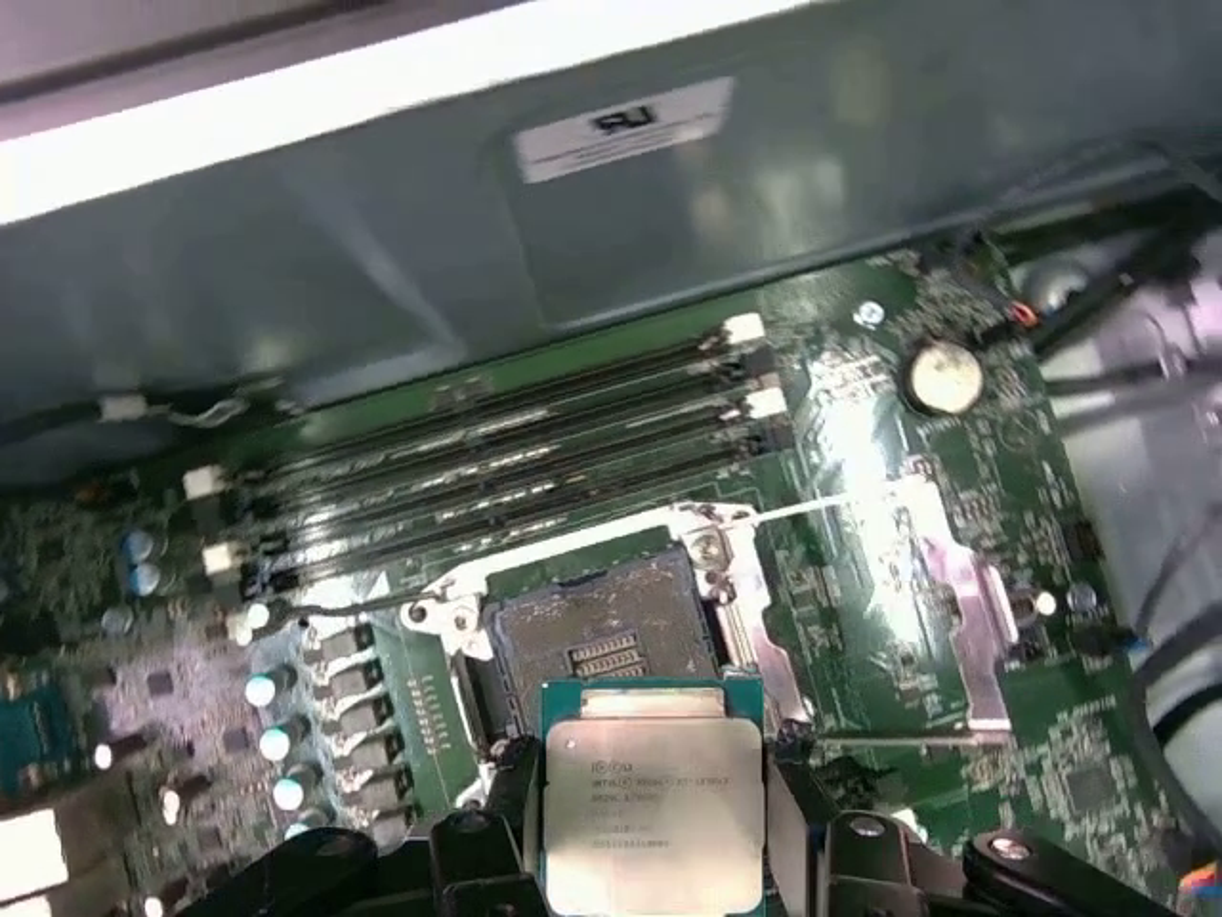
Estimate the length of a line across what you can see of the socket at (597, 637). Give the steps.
Physical span: about 5.8 cm
Edges: (498, 667), (701, 607)
Apparent span = sqrt((701 - 498)^2 + (667 - 607)^2) = 212 px
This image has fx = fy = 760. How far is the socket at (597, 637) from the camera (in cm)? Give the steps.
Depth = focal length * physical span / apparent span = 760 * 5.8 / 212 = 20.8 cm
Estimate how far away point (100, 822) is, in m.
0.196
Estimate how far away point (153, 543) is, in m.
0.206
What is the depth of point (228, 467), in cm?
21.1
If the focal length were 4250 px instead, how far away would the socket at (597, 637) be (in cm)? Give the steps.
Depth = focal length * physical span / apparent span = 4250 * 5.8 / 212 = 116.3 cm
